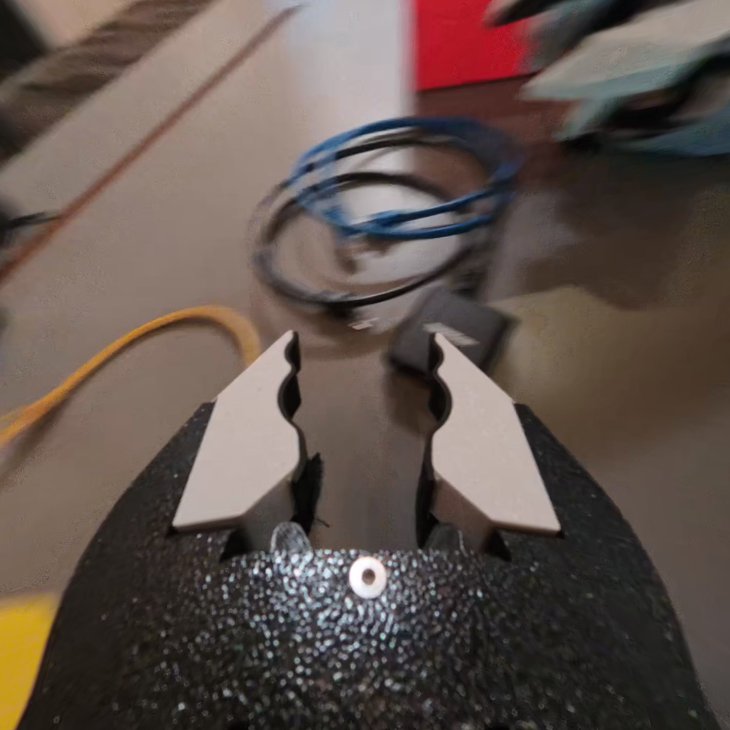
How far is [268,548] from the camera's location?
0.069 metres

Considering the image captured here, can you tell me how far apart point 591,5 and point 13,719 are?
1.222 feet

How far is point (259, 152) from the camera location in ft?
0.983

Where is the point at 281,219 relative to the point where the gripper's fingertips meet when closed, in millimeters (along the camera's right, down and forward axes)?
(-70, -103, 103)

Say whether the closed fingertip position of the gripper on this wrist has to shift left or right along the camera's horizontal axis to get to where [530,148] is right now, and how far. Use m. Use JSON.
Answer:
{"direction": "right", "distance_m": 0.134}

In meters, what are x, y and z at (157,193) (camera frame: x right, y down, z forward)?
(-0.199, -0.164, 0.294)

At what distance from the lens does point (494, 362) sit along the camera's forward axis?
0.175 meters

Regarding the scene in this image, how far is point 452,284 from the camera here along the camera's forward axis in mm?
202

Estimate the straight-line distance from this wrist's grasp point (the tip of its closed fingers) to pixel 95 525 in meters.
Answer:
0.179

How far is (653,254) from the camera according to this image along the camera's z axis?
0.624 ft

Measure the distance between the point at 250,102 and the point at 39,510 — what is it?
0.420 metres

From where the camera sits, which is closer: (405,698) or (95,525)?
(405,698)

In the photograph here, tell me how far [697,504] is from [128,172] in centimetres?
50.5

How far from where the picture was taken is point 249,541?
65 millimetres

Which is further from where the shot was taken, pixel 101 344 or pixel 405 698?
pixel 101 344

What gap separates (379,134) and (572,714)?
356 mm

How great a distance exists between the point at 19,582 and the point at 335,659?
22.0 centimetres

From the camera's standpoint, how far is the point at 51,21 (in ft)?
8.148

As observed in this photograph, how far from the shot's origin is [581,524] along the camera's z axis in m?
0.060

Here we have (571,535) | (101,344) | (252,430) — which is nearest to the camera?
(571,535)

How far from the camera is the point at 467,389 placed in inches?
3.74

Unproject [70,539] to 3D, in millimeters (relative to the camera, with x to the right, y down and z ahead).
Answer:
(-157, 93, 163)

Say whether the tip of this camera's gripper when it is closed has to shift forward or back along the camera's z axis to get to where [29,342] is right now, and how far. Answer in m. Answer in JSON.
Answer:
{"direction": "forward", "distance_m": 0.081}

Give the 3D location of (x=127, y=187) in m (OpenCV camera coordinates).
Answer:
(-0.238, -0.177, 0.306)

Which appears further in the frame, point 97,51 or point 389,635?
point 97,51

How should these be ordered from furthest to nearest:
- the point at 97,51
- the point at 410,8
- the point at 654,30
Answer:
1. the point at 97,51
2. the point at 410,8
3. the point at 654,30

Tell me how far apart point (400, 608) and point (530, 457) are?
0.047m
